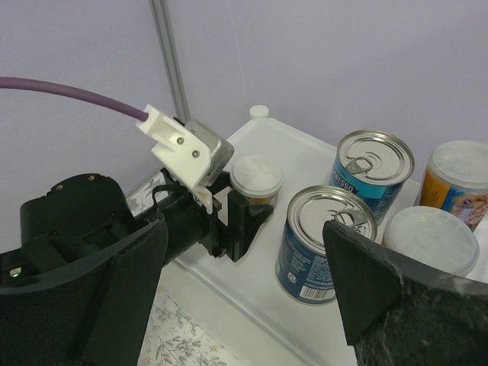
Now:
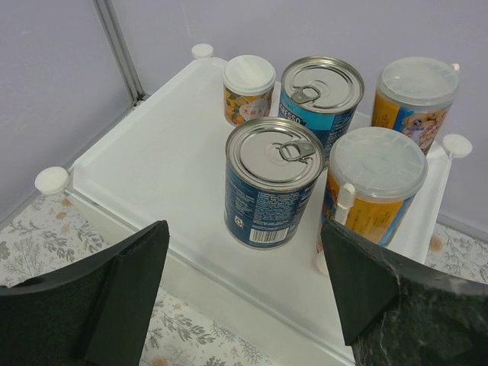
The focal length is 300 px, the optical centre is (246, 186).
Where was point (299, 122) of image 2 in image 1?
[351, 190]
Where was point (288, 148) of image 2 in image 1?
[342, 215]
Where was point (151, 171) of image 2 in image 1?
hidden
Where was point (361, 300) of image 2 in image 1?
on the gripper
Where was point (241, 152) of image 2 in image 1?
[300, 216]
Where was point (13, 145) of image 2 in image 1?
hidden
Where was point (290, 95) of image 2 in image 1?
[345, 165]
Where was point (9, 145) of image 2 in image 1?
hidden
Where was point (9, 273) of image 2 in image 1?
hidden
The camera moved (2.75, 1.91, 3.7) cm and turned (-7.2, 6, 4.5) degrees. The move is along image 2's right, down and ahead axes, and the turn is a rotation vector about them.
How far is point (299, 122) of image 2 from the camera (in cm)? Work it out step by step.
In image 1: (351, 190)
Lens distortion: small
Without the rotation = (351, 190) rotated by (7.2, -6, -4.5) degrees = (316, 146)
Shift in y = 146 - 122 = 24 px
Pixels from centre = 146 - 186 = -40 px
Depth = (focal length × move down - pixels from centre × move ahead) / shift = (300 × 1.91 - (-40) × 3.7) / 24 = (573 - (-148)) / 24 = 721 / 24 = 30.0 cm
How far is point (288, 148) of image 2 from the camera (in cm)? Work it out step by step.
In image 1: (342, 215)
Lens distortion: small
Without the rotation = (342, 215) rotated by (7.2, -6, -4.5) degrees = (309, 171)
Shift in y = 171 - 148 = 23 px
Pixels from centre = 171 - 186 = -15 px
Depth = (focal length × move down - pixels from centre × move ahead) / shift = (300 × 1.91 - (-15) × 3.7) / 23 = (573 - (-55.5)) / 23 = 628.5 / 23 = 27.3 cm
